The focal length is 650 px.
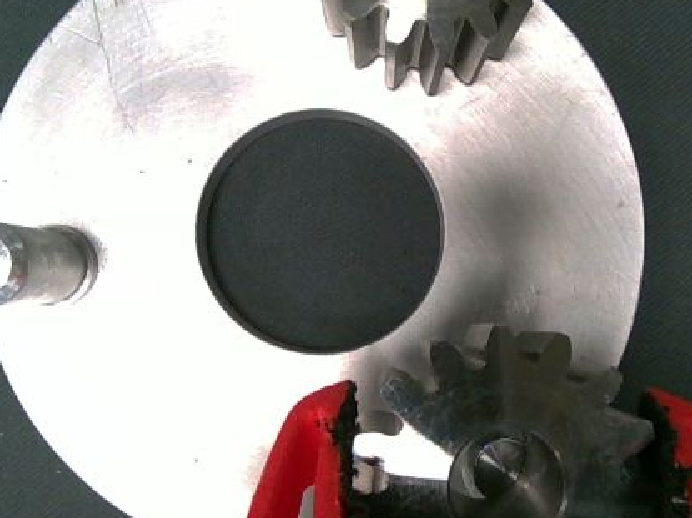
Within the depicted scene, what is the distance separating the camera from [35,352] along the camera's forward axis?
134 millimetres

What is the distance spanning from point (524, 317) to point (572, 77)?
0.052m

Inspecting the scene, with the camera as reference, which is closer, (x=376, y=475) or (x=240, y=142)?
(x=376, y=475)

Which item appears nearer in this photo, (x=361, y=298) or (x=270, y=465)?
(x=270, y=465)

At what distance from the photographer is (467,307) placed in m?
0.131

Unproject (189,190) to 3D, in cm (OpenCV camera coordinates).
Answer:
(-3.1, -1.4, 13.5)

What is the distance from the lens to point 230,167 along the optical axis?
13.9 cm

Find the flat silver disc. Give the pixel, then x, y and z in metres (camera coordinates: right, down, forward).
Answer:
(105,115), at (-0.047, -0.029, 0.135)

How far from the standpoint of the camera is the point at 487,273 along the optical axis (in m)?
0.132

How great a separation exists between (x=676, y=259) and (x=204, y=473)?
10.7cm

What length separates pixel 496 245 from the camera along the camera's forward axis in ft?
0.432

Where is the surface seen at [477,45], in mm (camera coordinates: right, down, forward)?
(23, -38, 113)

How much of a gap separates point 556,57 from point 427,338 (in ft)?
0.212

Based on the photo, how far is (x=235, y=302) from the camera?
0.138 meters

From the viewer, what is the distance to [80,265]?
0.424ft

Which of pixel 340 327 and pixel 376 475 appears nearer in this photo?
pixel 376 475

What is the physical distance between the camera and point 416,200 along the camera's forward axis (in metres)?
0.137
